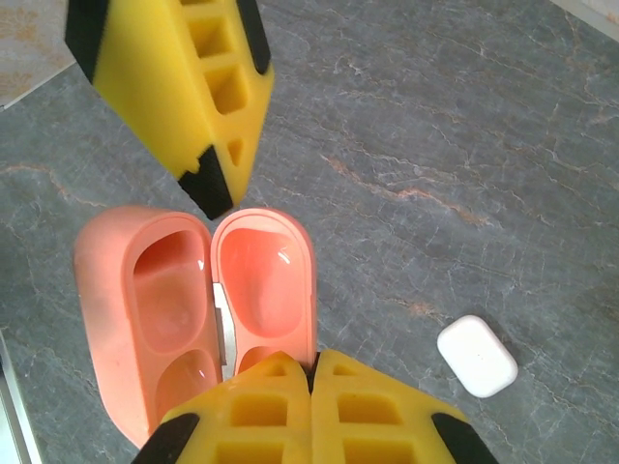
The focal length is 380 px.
Question: Camera-to-point at (95, 118) range? Round it.
Answer: about 48 centimetres

Question: How much more distant from the viewpoint is the point at (84, 213) than the open pink case at (183, 309)? Round it.
Answer: about 35 centimetres

Question: How much further from the camera does the point at (541, 79) appear to be than the point at (257, 106)? Round it.
Answer: about 30 centimetres

Question: What's the range from the camera to the point at (198, 300)? Round it.
Answer: about 8 centimetres

